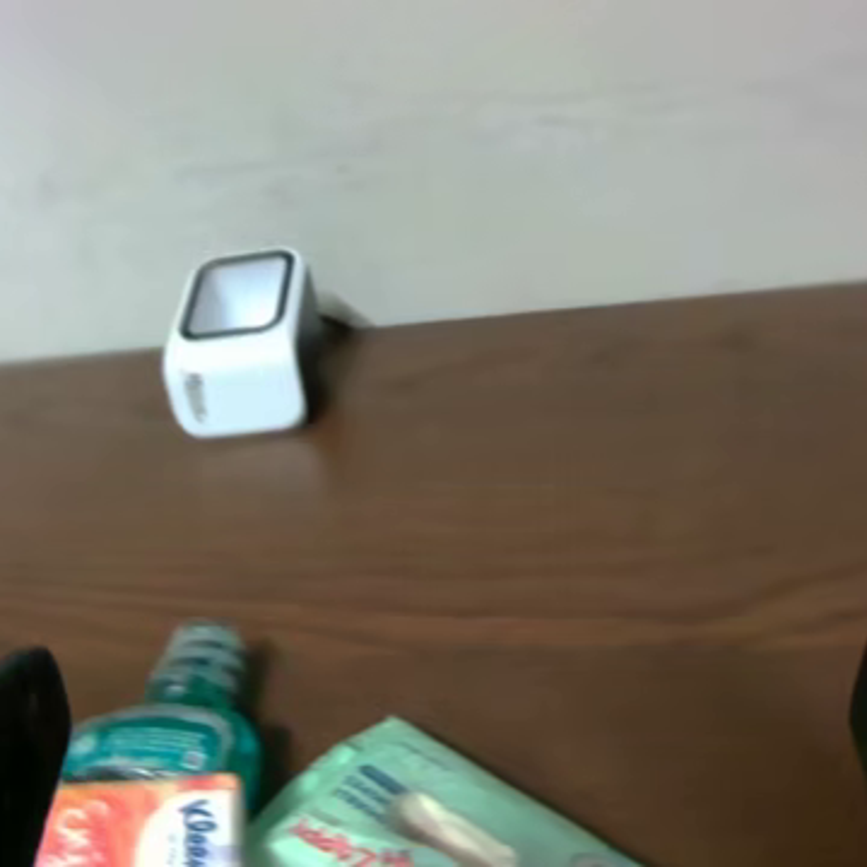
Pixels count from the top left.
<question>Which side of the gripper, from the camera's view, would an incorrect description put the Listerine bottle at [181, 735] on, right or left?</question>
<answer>right</answer>
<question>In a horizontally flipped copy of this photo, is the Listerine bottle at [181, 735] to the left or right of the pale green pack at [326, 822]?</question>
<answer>right</answer>
